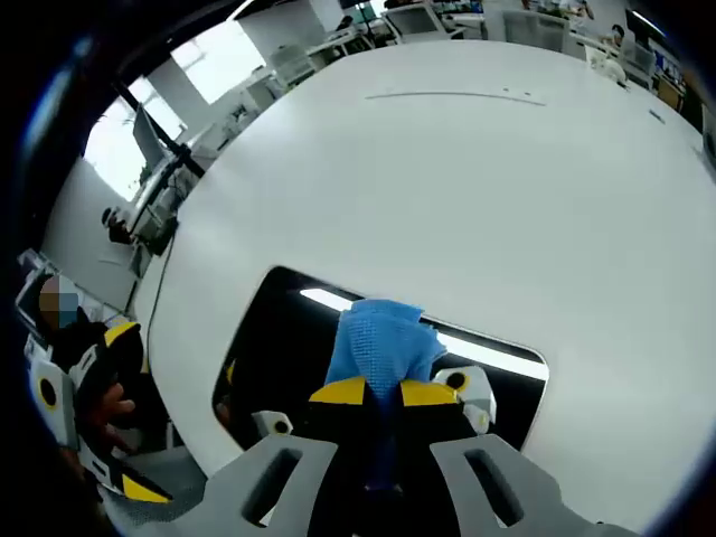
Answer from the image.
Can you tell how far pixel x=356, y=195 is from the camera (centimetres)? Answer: 21.1
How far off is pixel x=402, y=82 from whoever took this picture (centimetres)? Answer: 32.7
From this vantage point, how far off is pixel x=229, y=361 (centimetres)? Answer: 17.2
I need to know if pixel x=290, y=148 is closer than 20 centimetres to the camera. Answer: No
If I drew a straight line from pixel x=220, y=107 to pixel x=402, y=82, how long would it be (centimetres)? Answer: 489.1
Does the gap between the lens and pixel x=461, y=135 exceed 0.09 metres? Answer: Yes
